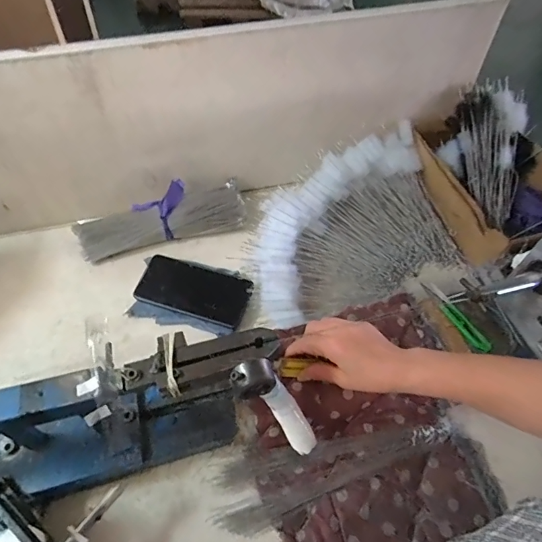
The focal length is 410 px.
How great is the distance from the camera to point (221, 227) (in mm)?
656

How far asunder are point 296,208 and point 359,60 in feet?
0.755

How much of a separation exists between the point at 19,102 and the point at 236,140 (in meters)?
0.292

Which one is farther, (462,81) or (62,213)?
(462,81)

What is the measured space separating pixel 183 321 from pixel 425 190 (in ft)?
1.453

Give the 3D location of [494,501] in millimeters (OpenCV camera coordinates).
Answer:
(244, 251, 444)

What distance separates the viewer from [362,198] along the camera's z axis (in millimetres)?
655

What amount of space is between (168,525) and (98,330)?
23.1 cm

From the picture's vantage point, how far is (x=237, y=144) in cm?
64.5

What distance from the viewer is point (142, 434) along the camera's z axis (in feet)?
1.441

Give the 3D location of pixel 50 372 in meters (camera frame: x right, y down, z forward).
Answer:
(-0.282, 0.131, 0.522)

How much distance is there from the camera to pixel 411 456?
18.39 inches

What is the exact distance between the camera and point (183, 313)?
0.576 meters

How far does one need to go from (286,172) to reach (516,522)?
21.72 inches

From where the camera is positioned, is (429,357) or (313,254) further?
(313,254)

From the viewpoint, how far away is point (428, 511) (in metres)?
0.437

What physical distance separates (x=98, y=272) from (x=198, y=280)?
0.526 feet

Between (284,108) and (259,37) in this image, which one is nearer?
(259,37)

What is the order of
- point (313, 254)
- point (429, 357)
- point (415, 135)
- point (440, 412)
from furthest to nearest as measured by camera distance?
point (415, 135)
point (313, 254)
point (440, 412)
point (429, 357)

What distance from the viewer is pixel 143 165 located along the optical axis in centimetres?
63.3

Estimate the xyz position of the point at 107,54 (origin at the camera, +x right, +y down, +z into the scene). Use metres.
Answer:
(-0.202, -0.268, 0.504)

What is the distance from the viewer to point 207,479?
1.504 ft

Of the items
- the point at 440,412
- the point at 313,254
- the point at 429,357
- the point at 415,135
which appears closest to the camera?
the point at 429,357
